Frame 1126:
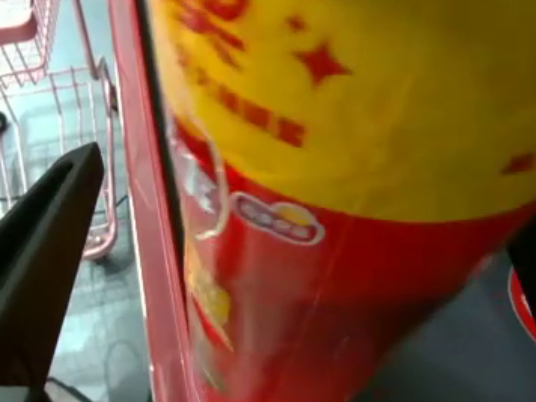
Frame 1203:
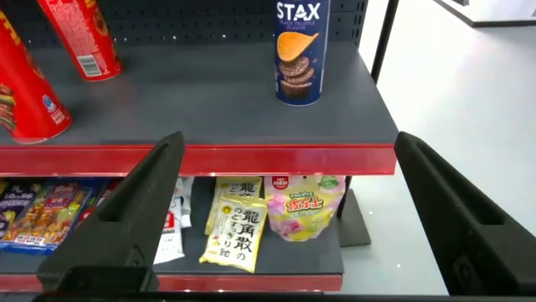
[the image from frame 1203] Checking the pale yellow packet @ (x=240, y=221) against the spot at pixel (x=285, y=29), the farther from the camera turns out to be the pale yellow packet @ (x=240, y=221).
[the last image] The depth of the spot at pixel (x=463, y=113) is 188.6 centimetres.
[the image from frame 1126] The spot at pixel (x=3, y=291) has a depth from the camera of 7.8 centimetres.
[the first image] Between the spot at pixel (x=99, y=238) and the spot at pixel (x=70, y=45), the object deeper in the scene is the spot at pixel (x=70, y=45).
